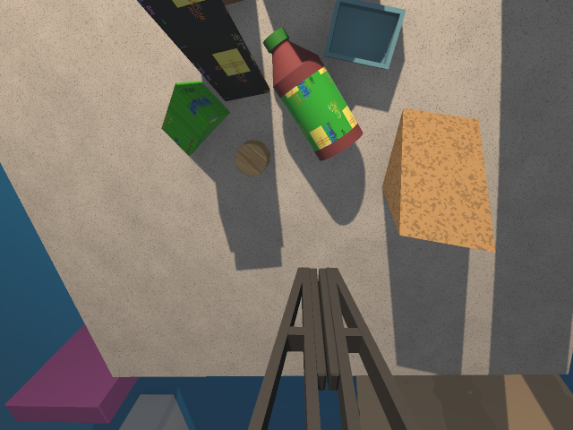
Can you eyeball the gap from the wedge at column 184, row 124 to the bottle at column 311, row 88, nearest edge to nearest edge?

7.8 cm

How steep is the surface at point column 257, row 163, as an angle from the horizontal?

0°

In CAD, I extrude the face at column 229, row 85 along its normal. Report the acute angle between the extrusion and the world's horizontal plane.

31°

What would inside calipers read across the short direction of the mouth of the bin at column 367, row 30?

5.2 cm

